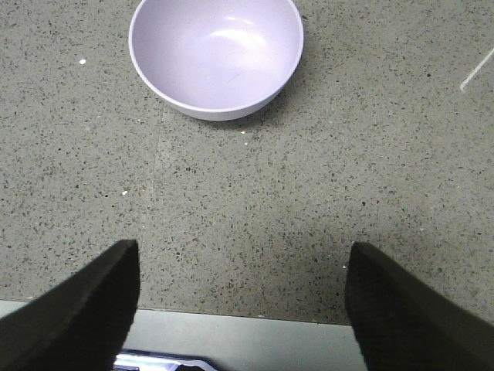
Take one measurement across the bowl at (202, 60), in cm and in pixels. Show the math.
Physical size ~ 12.3 cm
Edge pixels: (132, 60), (299, 60)
Apparent size = 299 - 132 = 167 px
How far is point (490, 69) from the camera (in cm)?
35.0
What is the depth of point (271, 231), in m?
0.30
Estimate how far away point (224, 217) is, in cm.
30.5
